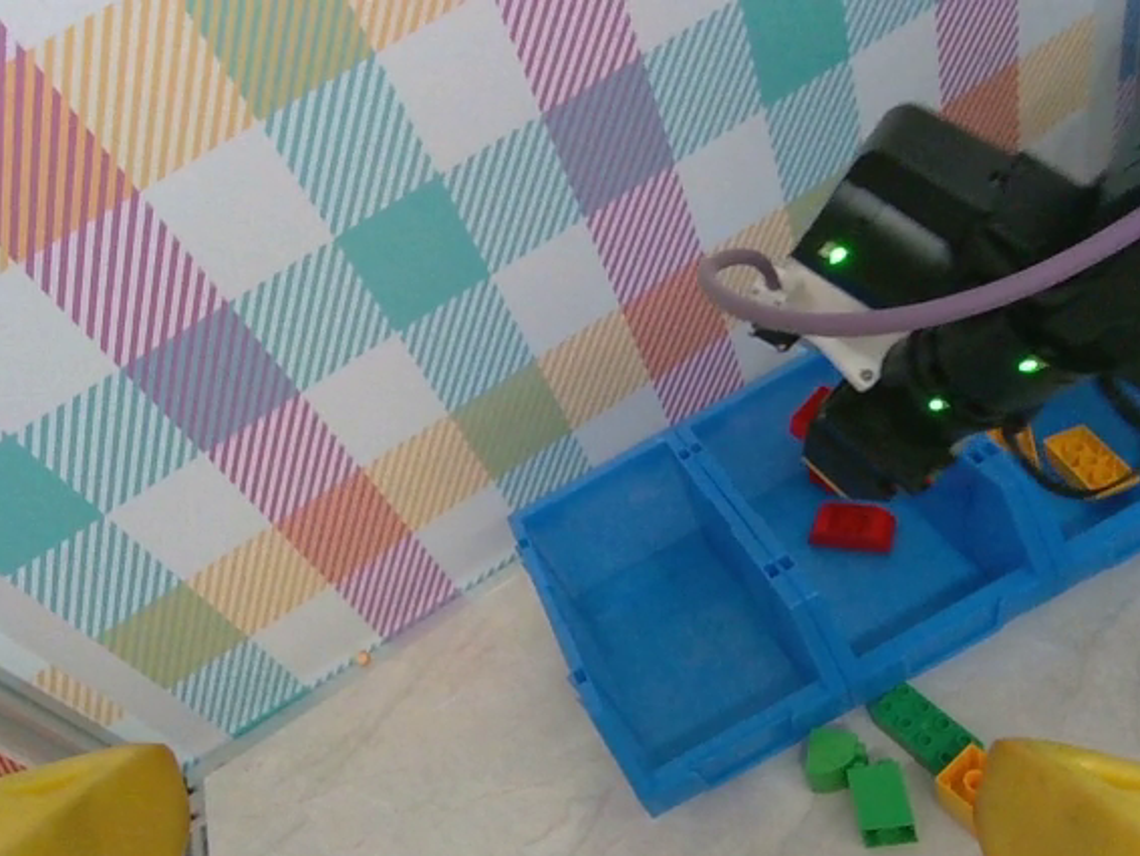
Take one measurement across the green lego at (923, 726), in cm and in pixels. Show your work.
Real span ≈ 3.4 cm
Edge pixels: (904, 749), (938, 709)
Span in the image = √((938 - 904)² + (749 - 709)²) = 52 px
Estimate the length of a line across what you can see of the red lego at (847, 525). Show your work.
Real span ≈ 5.9 cm
Edge pixels: (815, 522), (893, 530)
Span in the image = √((893 - 815)² + (530 - 522)²) = 78 px
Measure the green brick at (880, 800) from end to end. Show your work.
Real span ≈ 4.7 cm
Edge pixels: (872, 765), (892, 845)
Span in the image = √((892 - 872)² + (845 - 765)²) = 82 px
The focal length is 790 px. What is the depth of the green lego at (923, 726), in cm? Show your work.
Distance = focal length × real span / span in the image = 790 × 3.4 / 52 = 51.7 cm
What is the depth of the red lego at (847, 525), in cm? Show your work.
Distance = focal length × real span / span in the image = 790 × 5.9 / 78 = 59.8 cm
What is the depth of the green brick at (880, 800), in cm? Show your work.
Distance = focal length × real span / span in the image = 790 × 4.7 / 82 = 45.3 cm
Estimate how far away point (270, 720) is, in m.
0.768
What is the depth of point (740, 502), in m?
0.561
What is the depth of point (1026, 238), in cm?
27.2
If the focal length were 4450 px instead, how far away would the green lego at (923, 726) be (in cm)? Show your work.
Distance = focal length × real span / span in the image = 4450 × 3.4 / 52 = 291.0 cm
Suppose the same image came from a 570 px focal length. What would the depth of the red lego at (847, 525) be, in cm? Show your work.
Distance = focal length × real span / span in the image = 570 × 5.9 / 78 = 43.1 cm
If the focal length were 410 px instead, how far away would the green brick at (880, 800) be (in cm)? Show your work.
Distance = focal length × real span / span in the image = 410 × 4.7 / 82 = 23.5 cm
